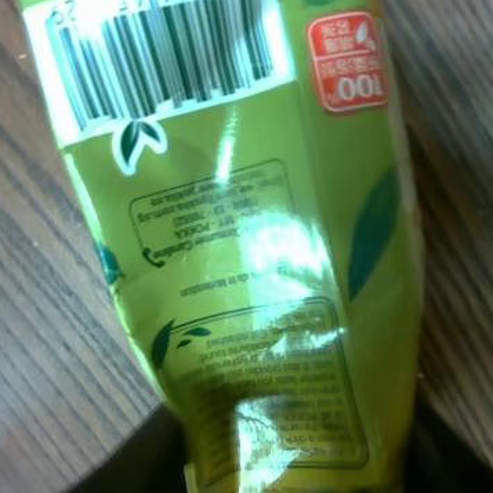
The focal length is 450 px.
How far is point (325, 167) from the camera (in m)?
0.067
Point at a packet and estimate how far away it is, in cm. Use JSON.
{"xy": [221, 98], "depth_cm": 6.6}
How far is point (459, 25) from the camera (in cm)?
10.1
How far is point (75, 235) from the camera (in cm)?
13.7
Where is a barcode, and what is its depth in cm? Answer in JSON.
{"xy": [159, 57], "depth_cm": 6.5}
